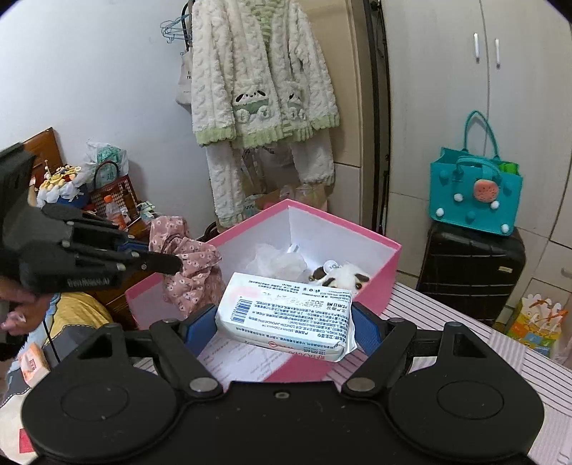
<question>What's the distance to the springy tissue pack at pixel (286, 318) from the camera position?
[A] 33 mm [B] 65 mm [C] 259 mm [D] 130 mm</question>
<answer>[D] 130 mm</answer>
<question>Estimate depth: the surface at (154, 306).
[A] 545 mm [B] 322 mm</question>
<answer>[B] 322 mm</answer>
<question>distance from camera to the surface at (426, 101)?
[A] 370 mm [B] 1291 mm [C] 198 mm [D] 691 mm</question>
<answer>[D] 691 mm</answer>
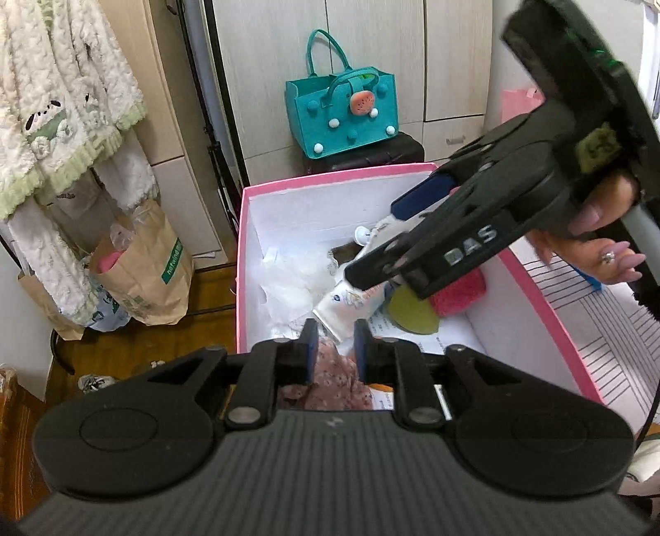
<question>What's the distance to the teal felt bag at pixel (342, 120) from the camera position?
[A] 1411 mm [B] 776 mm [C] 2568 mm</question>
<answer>[B] 776 mm</answer>
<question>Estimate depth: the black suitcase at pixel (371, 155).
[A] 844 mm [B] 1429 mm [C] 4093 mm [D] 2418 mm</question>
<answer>[A] 844 mm</answer>
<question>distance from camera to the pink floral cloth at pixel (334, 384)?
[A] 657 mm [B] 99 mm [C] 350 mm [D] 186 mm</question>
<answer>[D] 186 mm</answer>
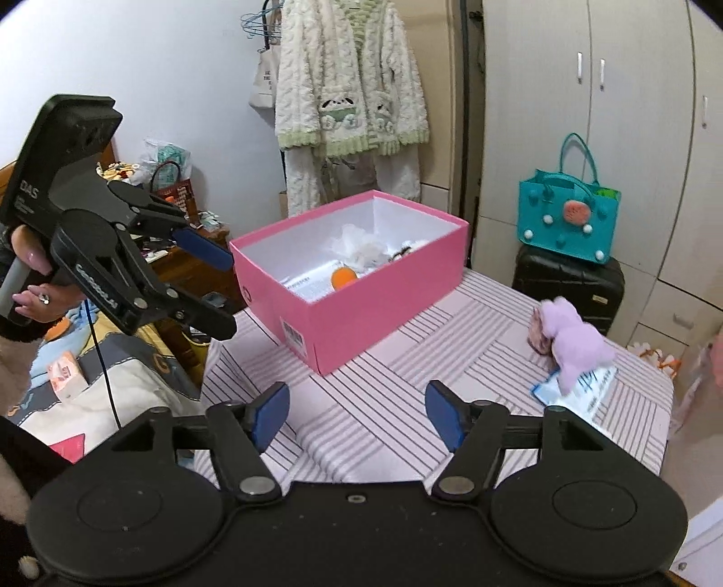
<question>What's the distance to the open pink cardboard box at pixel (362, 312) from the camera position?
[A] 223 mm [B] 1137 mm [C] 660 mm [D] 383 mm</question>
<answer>[D] 383 mm</answer>
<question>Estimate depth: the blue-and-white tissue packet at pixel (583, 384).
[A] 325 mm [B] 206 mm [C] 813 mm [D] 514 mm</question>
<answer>[A] 325 mm</answer>
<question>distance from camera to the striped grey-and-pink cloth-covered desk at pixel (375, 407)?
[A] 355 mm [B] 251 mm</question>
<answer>[A] 355 mm</answer>
